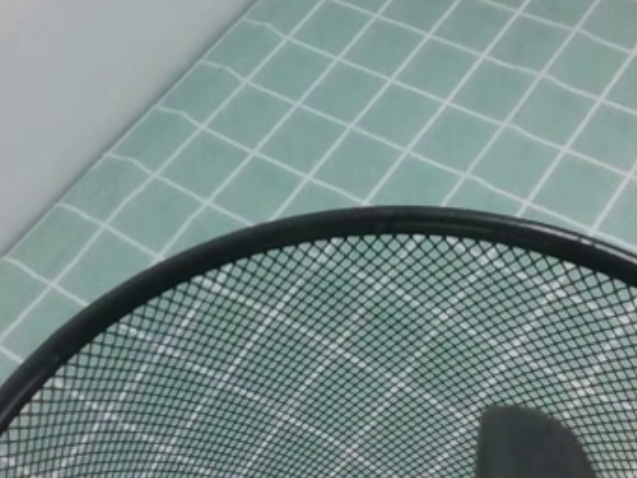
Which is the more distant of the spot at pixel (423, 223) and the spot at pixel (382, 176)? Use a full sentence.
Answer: Of the spot at pixel (423, 223) and the spot at pixel (382, 176), the more remote from the camera is the spot at pixel (382, 176).
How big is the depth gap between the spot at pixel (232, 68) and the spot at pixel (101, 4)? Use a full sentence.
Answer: With the spot at pixel (101, 4) set to zero depth, the spot at pixel (232, 68) sits at 124mm.
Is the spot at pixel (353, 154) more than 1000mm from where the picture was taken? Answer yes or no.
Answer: No.
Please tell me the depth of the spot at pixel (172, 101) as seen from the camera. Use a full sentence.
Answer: From the lens, the spot at pixel (172, 101) is about 726mm away.
